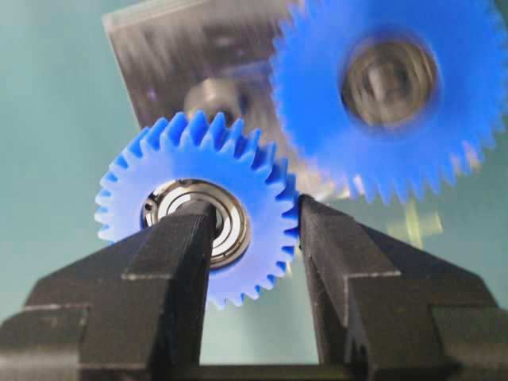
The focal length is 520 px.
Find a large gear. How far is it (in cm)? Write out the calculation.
Pixel: (216, 162)
Edge pixels: (123, 150), (293, 251)
Size in the image = sqrt((293 - 123)^2 + (251 - 150)^2) = 198 px
Physical size ≈ 6.1 cm
Depth = focal length * physical size / size in the image = 520 * 6.1 / 198 = 16.0 cm
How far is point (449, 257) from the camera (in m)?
0.272
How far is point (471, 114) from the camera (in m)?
0.180
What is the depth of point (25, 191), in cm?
30.4
